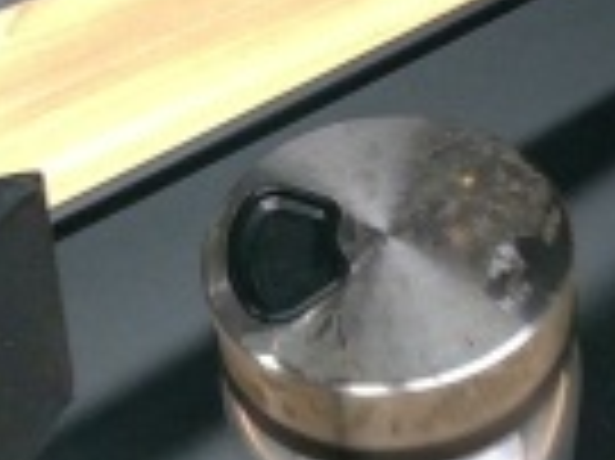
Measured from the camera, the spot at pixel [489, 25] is three hundred eighty-one millimetres away.
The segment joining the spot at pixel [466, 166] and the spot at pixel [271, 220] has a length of thirty-two millimetres.
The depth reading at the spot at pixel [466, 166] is one hundred fifty-five millimetres.
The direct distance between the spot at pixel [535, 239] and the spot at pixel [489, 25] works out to two hundred fifty-three millimetres.
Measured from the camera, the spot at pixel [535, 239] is one hundred forty-four millimetres away.
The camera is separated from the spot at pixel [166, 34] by four hundred eight millimetres.
